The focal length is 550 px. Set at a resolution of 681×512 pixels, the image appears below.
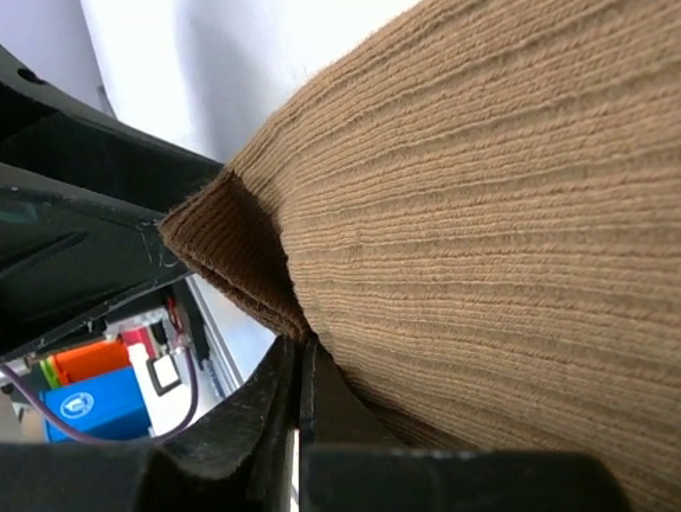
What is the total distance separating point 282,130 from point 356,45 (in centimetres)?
2.8

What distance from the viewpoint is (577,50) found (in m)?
0.05

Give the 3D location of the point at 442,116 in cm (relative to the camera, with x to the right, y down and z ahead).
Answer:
(1.3, -1.8, 7.2)

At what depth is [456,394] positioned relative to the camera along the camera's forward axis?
0.09 metres

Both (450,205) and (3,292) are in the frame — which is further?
(3,292)

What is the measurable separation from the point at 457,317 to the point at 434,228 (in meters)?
0.01

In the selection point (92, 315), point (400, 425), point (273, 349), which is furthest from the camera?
point (92, 315)

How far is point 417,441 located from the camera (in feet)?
0.33

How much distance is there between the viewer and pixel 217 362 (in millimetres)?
401

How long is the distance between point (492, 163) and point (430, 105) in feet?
0.04

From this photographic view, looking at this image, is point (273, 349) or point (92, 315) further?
point (92, 315)

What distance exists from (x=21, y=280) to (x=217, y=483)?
0.15 meters

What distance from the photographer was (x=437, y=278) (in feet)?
0.27

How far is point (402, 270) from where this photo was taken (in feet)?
0.29

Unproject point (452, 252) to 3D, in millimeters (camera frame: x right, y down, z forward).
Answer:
(16, 0, 78)

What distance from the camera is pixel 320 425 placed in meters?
0.08

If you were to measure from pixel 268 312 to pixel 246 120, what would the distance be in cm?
5.9

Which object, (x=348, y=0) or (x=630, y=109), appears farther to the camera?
(x=348, y=0)

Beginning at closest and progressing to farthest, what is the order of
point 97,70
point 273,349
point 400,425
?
point 400,425
point 273,349
point 97,70

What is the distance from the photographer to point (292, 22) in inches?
4.44

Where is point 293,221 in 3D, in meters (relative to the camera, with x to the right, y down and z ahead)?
(-0.010, -0.007, 0.122)

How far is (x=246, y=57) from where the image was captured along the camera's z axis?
0.14 metres

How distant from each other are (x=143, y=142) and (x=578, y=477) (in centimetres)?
17.4
